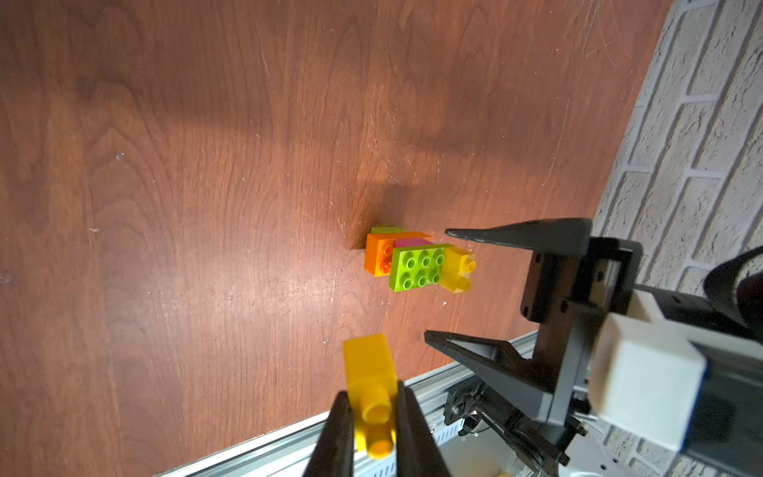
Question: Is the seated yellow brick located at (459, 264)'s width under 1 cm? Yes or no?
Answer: no

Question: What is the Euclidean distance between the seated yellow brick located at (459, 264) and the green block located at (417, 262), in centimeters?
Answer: 3.5 cm

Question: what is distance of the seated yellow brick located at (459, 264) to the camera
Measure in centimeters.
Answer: 22.4 cm

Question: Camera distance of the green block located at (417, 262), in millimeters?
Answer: 225 mm

